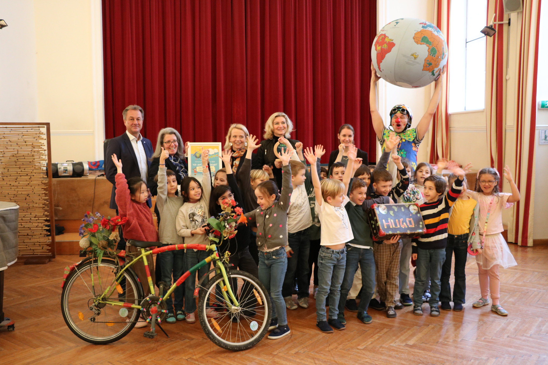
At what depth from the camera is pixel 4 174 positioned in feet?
15.1

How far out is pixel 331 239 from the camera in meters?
2.87

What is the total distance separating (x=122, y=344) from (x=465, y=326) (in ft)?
7.40

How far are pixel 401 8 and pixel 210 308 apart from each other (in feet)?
19.4

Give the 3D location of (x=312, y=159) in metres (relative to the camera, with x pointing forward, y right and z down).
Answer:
(2.84, 0.25, -0.15)

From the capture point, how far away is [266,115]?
7.04 m

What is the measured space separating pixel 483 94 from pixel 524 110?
3.98 feet

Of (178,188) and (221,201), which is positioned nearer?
(221,201)

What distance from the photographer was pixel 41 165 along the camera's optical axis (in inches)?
186

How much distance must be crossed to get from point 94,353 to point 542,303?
3.22 meters

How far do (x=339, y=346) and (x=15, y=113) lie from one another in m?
5.19

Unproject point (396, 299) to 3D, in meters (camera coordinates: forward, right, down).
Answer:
(3.36, 0.95, 0.90)

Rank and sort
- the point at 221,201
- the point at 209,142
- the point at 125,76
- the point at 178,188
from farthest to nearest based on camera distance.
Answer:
the point at 125,76 > the point at 209,142 > the point at 178,188 > the point at 221,201

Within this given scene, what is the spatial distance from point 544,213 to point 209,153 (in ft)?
13.0

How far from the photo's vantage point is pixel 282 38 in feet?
22.7

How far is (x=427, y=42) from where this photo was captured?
301 cm

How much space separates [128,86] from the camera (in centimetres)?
666

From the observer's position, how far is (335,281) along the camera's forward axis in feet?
9.59

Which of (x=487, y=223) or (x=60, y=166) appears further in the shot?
(x=60, y=166)

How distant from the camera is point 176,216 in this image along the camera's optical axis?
3049 millimetres

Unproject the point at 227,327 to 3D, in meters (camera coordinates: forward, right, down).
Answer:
(2.90, -0.31, 0.97)

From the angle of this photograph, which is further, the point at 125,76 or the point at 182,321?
the point at 125,76

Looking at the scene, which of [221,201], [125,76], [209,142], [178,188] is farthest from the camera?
[125,76]
